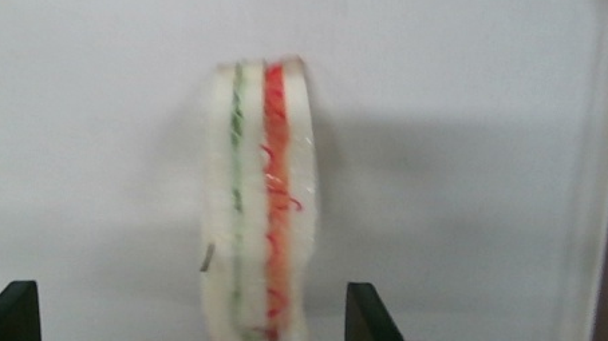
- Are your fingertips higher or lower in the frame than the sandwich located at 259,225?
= lower
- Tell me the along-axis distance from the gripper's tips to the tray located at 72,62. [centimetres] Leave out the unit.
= 14.0
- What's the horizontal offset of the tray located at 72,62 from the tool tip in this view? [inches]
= left by 3.1
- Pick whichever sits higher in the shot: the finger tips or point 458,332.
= the finger tips
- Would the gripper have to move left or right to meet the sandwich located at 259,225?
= right
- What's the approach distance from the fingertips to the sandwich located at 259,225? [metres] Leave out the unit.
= 0.066
